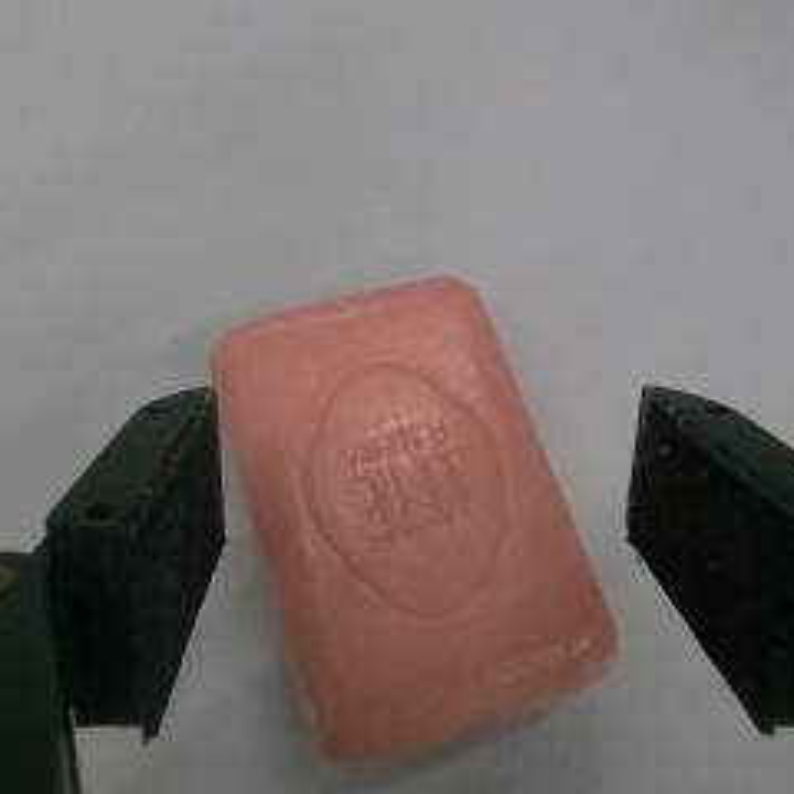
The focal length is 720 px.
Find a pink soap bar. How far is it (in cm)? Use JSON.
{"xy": [435, 587], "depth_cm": 11.7}
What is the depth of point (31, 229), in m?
0.17
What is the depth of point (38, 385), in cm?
15.2
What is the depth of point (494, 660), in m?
0.11
